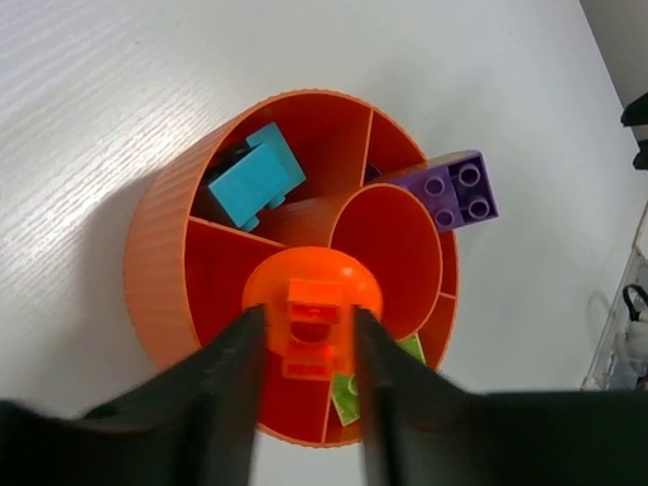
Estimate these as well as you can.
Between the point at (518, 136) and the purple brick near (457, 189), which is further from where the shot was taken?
the point at (518, 136)
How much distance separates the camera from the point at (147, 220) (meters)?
0.20 meters
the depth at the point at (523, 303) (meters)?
0.46 meters
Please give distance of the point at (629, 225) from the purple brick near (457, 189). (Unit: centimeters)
51 centimeters
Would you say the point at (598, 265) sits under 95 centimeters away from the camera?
yes
